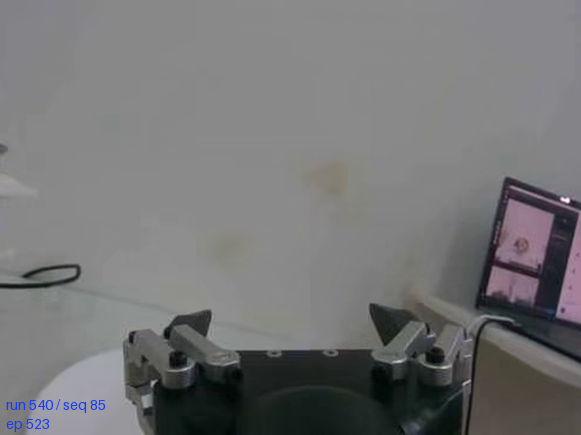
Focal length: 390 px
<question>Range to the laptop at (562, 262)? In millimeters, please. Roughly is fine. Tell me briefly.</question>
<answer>784 millimetres or so.</answer>
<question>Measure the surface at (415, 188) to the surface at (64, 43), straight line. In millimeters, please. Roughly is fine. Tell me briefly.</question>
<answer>699 millimetres</answer>
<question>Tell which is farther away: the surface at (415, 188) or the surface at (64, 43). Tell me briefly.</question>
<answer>Looks like the surface at (415, 188).</answer>
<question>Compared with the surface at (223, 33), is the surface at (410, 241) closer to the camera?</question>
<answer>Nope.</answer>
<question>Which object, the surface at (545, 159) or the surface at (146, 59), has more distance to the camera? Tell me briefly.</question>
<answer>I'd go with the surface at (545, 159).</answer>
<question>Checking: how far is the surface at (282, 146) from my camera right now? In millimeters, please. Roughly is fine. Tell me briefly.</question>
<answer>About 729 millimetres.</answer>
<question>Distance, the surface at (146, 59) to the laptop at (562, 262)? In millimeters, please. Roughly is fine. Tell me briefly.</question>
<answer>Around 876 millimetres, point to point.</answer>
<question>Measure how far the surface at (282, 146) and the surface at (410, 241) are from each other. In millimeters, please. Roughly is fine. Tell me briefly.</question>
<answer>The distance is about 323 millimetres.</answer>
